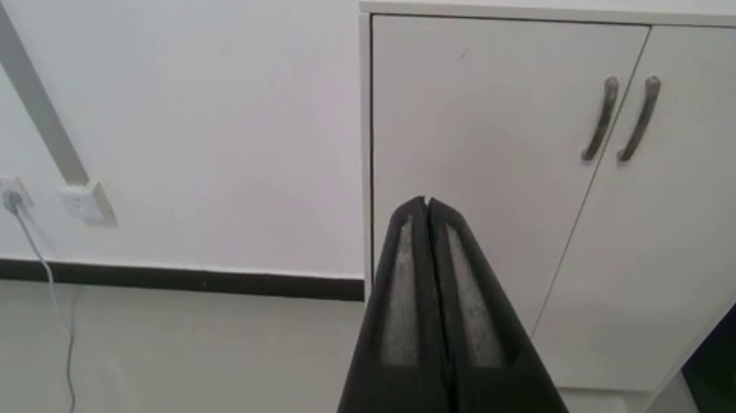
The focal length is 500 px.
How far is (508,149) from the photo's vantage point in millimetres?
467

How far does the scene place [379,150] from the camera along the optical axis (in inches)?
18.71

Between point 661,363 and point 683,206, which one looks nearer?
point 683,206

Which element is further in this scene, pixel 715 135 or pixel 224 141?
pixel 224 141

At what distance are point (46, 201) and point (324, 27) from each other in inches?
24.78

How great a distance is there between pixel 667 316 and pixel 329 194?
53.4cm

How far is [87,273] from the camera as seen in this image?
1.03 metres

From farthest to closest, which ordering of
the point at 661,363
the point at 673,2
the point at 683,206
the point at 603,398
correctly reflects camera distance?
the point at 603,398 > the point at 661,363 > the point at 683,206 > the point at 673,2

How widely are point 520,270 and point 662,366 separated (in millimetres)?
314

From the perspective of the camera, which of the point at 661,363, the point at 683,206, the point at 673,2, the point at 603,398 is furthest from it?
the point at 603,398

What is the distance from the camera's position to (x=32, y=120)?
30.75 inches

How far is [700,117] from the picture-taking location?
43.1 cm

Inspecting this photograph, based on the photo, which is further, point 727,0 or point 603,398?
point 603,398

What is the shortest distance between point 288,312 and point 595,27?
0.78 meters

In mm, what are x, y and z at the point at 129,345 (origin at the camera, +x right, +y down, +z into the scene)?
(-462, 270, 951)

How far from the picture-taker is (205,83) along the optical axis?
731 millimetres

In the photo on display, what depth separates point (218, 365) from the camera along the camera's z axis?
91.8 cm

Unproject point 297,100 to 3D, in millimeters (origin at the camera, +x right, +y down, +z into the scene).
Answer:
(-103, -154, 735)

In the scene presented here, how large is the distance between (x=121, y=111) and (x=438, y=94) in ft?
1.82

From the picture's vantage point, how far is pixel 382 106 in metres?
0.44

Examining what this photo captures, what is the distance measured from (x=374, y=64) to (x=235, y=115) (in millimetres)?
398

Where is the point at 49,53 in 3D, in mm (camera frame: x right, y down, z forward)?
(-451, -215, 723)

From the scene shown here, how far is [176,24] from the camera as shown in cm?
68.0
